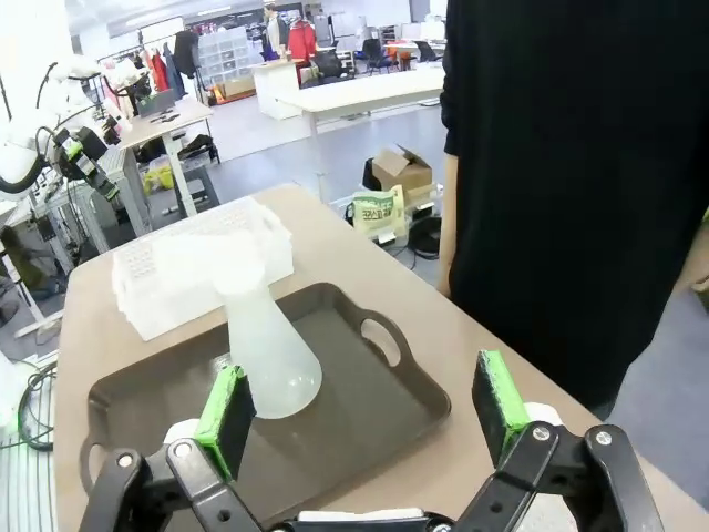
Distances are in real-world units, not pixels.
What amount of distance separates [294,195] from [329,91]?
1411 millimetres

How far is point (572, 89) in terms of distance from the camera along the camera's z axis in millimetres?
316

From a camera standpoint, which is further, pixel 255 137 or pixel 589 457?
pixel 255 137

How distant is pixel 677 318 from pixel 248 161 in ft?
12.419

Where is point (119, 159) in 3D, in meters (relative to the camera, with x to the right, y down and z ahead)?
(-1.461, -0.727, 2.116)

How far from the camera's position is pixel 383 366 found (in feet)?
1.556

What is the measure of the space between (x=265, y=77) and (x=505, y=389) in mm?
5753

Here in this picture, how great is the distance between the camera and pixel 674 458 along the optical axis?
101.6 centimetres

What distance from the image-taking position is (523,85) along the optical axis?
35.5 centimetres

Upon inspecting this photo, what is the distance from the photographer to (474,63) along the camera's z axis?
407 millimetres

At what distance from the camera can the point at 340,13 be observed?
5.603m

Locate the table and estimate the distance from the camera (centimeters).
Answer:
[331, 244], 70.9 centimeters

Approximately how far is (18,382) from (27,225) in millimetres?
2286

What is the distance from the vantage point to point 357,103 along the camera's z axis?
1.773 m

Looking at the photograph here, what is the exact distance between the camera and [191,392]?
0.466 metres

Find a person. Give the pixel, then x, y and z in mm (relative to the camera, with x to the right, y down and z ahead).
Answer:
(576,166), at (221, -110, 351)

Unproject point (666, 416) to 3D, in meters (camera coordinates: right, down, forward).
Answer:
(1.206, 0.541, 1.160)

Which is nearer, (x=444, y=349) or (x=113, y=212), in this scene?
(x=444, y=349)
